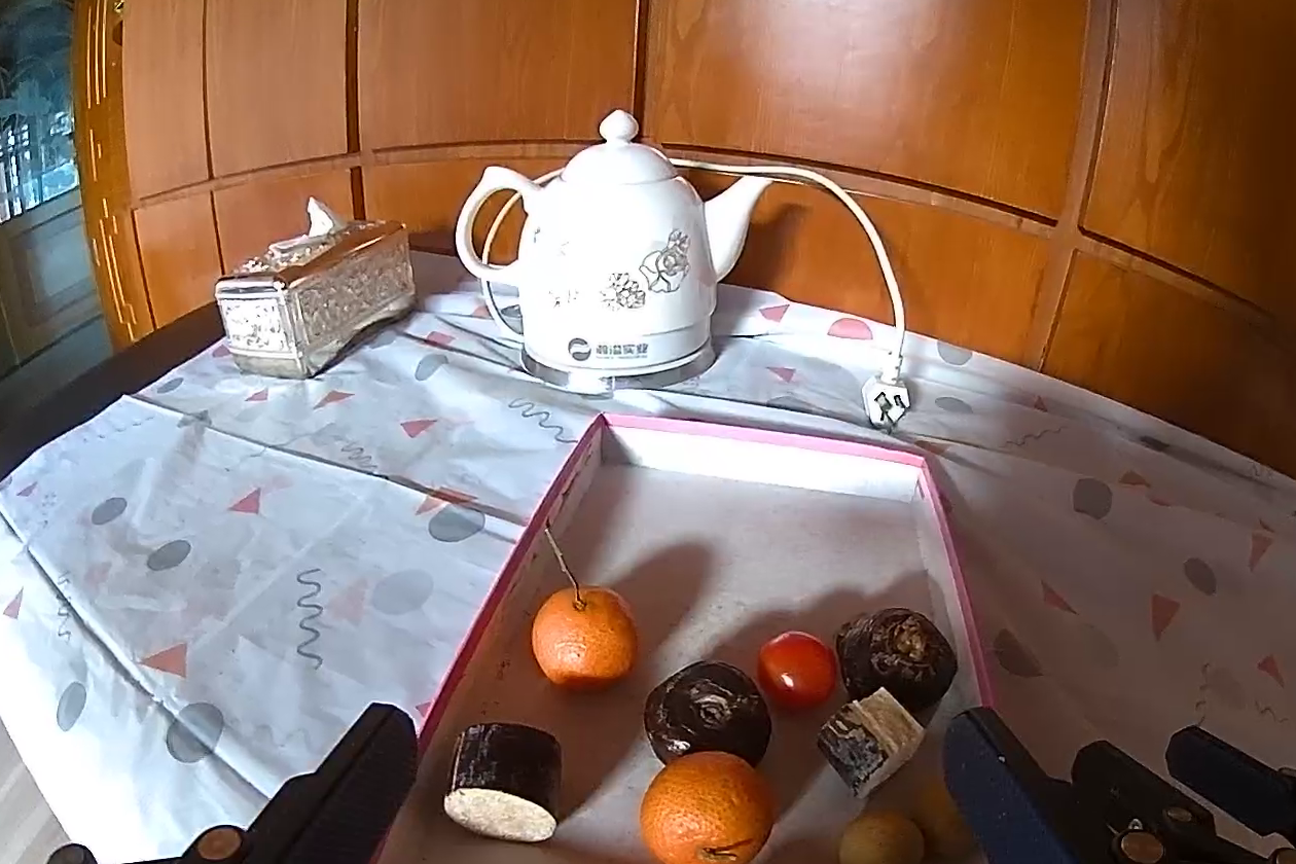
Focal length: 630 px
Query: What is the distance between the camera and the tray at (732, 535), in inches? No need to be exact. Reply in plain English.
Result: Maybe 12 inches.
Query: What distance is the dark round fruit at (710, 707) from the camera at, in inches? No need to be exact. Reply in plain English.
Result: The depth is 8 inches.
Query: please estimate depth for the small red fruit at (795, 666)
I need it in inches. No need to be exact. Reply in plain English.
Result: 9 inches.
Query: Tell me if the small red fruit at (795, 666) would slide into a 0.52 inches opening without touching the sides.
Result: No.
